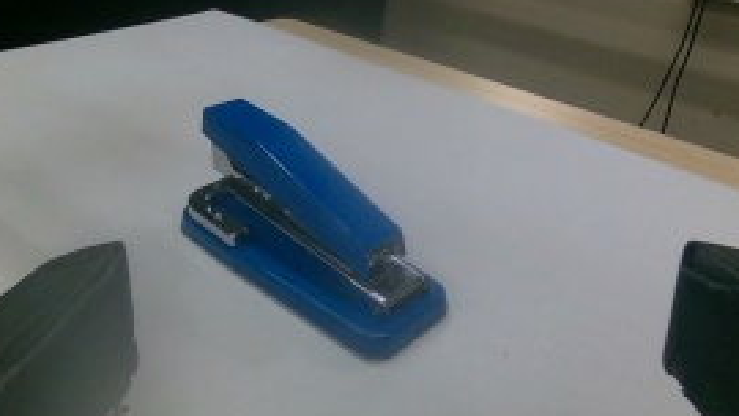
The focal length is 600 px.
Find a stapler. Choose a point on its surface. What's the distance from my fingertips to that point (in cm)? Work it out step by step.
Where the fingertips would meet: at (393, 261), depth ≈ 11.2 cm
Stapler: at (280, 220), depth ≈ 26.1 cm
Ahead = object depth − fingertip depth = 26.1 − 11.2 = 14.9 cm
Right of the fingertips ≈ -3.8 cm
Down from the fingertips ≈ -0.9 cm
Distance = √(ahead² + right² + down²) = √(14.9² + (-3.8)² + (-0.9)²) = 15.4 cm
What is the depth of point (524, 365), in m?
0.23
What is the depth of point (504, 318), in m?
0.25
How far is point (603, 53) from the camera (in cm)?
137.0
